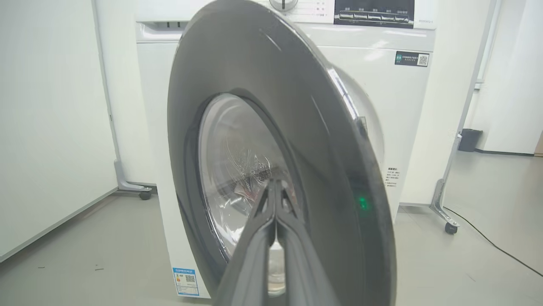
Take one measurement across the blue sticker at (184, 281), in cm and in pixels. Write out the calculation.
Physical size ≈ 6.1 cm
Edges: (175, 283), (196, 280)
Apparent size = √((196 - 175)² + (283 - 280)²) = 21 px
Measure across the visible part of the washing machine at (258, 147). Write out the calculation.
Physical size ≈ 53.9 cm
Edges: (151, 142), (409, 156)
Apparent size = √((409 - 151)² + (156 - 142)²) = 258 px
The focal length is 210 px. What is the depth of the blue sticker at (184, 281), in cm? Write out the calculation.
Depth = focal length × physical size / apparent size = 210 × 6.1 / 21 = 61.0 cm
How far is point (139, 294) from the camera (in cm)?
54.1
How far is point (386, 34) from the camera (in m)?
0.33
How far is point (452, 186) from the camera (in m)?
1.47
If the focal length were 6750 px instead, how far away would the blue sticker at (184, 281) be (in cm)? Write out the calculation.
Depth = focal length × physical size / apparent size = 6750 × 6.1 / 21 = 1960.7 cm
